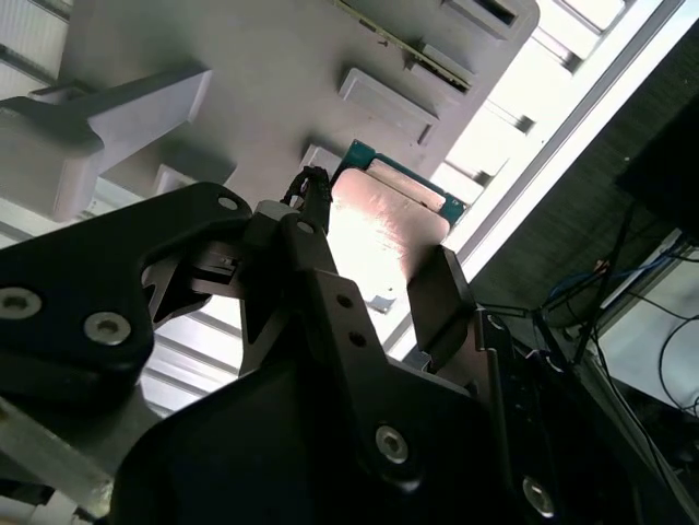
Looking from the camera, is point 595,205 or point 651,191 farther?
point 595,205

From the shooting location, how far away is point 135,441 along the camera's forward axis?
0.06 metres

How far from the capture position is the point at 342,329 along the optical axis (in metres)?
0.08

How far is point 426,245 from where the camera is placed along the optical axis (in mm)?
152

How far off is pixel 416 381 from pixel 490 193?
22.0 centimetres

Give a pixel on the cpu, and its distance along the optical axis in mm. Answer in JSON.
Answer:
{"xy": [384, 225], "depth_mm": 148}

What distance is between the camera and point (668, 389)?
133.3 cm

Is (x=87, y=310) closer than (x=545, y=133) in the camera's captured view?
Yes

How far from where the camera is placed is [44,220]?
29.8 centimetres

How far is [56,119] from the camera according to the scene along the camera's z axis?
127 mm

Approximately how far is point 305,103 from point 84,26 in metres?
0.12

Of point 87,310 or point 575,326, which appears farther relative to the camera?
point 575,326

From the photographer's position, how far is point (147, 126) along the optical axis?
0.19 meters

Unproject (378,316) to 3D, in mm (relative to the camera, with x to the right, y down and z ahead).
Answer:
(23, 44, 333)

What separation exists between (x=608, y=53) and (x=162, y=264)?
0.859ft

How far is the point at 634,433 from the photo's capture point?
989 mm

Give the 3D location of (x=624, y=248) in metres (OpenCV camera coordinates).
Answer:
(0.771, -0.029, 1.197)

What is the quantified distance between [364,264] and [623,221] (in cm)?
125.2

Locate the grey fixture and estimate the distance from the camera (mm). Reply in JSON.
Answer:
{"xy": [273, 77], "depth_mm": 242}
